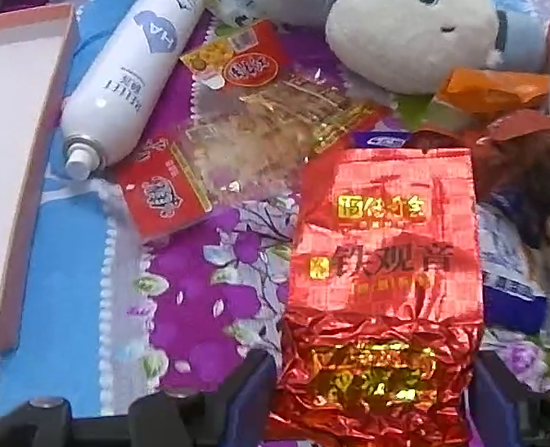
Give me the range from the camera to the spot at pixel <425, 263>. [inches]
6.4 inches
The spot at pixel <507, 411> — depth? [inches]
4.1 inches
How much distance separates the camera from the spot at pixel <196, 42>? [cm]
53.7 centimeters
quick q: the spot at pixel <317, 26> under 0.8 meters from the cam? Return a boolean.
true
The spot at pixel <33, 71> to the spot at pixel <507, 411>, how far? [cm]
51.1 centimeters
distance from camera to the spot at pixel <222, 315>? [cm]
33.9 centimeters
